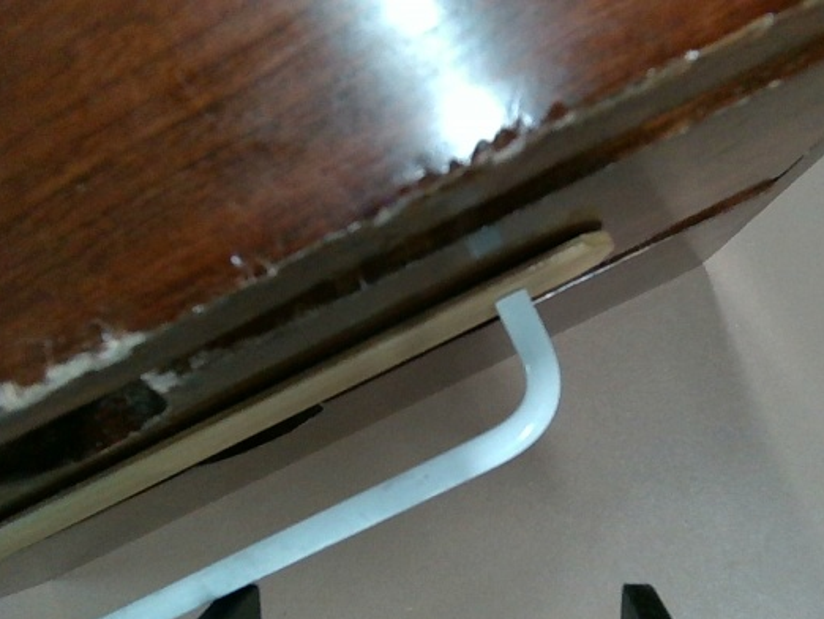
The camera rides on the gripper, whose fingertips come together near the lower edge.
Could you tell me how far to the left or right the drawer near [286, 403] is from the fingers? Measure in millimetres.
30 left
